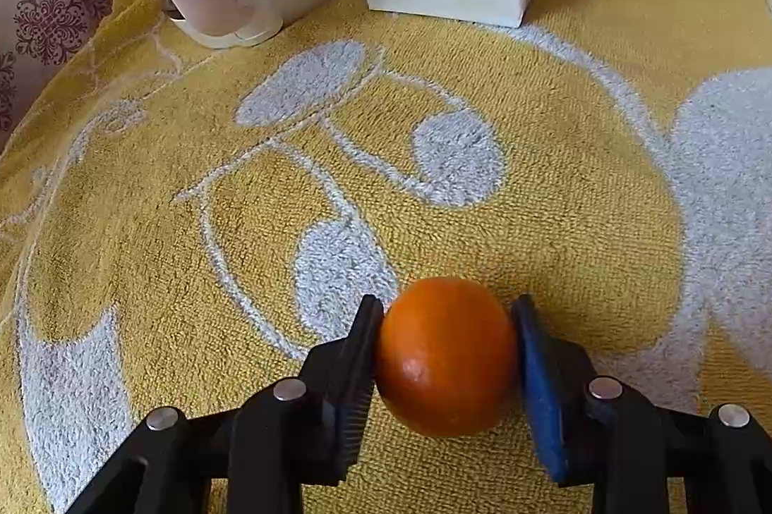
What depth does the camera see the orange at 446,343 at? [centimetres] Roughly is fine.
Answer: 9
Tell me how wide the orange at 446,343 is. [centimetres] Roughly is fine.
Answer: 3
